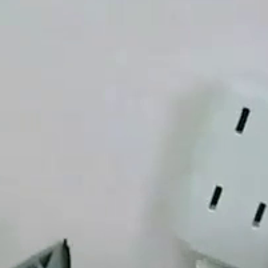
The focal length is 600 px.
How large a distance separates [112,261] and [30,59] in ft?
0.232

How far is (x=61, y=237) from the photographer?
197 millimetres

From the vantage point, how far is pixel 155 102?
0.184 metres

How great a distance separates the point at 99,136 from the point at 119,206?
0.91 inches

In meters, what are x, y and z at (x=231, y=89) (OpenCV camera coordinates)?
(0.027, -0.012, 0.171)

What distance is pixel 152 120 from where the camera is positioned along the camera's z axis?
18.5cm

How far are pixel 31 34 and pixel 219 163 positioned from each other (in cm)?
7.3

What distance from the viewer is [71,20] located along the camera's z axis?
0.617 ft

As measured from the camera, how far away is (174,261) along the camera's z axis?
188 millimetres

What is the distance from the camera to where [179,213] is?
178 millimetres

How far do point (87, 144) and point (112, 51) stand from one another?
30mm

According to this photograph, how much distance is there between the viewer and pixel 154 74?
0.601 feet

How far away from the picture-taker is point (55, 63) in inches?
7.52

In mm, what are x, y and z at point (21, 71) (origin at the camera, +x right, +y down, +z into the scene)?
(-36, -20, 194)

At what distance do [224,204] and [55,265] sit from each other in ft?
0.231

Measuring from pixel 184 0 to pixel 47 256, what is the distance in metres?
0.094

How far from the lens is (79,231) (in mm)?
196

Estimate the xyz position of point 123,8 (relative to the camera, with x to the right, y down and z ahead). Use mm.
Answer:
(-3, -38, 184)
